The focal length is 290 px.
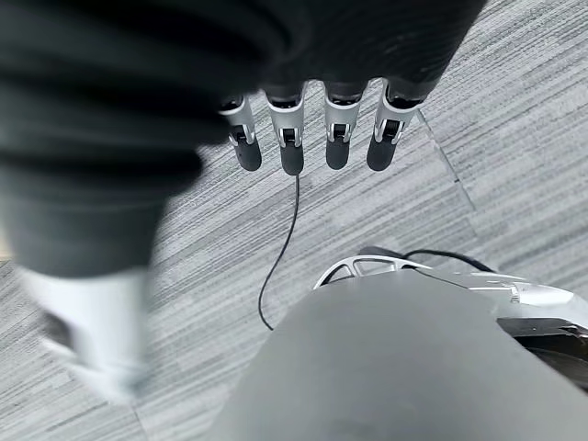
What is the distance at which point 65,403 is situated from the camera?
32.29 inches

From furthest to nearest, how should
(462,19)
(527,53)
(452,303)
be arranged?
1. (527,53)
2. (452,303)
3. (462,19)

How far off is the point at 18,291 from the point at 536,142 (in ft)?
4.328

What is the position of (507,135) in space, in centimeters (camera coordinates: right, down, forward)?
(40.9, -17.9, 52.3)

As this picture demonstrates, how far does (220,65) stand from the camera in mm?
52

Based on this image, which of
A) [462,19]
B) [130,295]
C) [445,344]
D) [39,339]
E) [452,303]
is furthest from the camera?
[39,339]

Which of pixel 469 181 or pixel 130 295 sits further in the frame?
pixel 469 181

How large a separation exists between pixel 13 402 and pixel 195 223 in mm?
841

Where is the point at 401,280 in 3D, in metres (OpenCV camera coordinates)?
(0.083, 0.032, 0.200)

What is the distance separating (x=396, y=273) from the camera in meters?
0.229

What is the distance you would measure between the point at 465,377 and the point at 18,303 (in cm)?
114.3

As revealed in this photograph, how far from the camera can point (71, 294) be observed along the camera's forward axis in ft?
0.286

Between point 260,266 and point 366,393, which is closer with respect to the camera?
point 366,393

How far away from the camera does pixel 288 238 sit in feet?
2.091

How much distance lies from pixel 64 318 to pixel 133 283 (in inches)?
1.30

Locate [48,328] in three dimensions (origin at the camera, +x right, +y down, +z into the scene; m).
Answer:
(-0.085, 0.035, 0.107)

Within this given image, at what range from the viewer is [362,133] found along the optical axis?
23.29 inches

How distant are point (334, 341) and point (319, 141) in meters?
0.539

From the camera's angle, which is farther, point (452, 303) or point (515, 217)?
point (515, 217)

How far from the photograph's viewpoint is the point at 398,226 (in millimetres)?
574

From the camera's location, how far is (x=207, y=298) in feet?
2.273

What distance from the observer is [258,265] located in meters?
0.657

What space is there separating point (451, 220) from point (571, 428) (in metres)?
0.537
